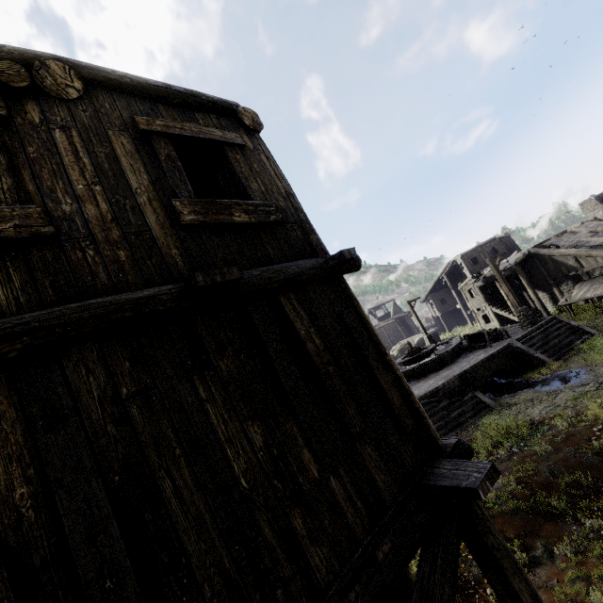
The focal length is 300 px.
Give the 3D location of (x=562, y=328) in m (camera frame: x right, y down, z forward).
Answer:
(14.77, 1.52, 17.03)

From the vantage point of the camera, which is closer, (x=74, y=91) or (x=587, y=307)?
(x=74, y=91)

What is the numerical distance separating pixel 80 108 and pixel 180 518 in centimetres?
384

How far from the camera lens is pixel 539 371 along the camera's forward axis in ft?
49.6

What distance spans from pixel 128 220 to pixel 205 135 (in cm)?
165

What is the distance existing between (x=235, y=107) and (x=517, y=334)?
790 inches

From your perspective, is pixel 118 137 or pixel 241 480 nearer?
pixel 241 480

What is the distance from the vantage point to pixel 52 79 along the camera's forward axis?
9.74 feet

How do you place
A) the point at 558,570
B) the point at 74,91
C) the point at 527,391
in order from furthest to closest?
the point at 527,391, the point at 558,570, the point at 74,91

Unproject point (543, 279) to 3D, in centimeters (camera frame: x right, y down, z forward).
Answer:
(2033, -186, 2536)

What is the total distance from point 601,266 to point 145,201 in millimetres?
29256

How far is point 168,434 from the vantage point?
2197 mm

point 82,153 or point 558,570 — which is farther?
point 558,570

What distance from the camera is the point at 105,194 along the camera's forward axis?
2807 mm

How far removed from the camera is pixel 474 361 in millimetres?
16766

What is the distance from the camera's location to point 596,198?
35875 mm

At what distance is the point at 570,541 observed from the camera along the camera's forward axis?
6723mm

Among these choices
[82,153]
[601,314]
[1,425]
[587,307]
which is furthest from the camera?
[587,307]

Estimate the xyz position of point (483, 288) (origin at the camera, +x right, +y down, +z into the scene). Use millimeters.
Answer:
(17517, -1222, 28969)

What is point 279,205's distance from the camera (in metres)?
4.05

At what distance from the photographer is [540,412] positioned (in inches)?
456

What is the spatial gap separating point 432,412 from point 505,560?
1168 cm

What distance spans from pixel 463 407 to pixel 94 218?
52.3 ft
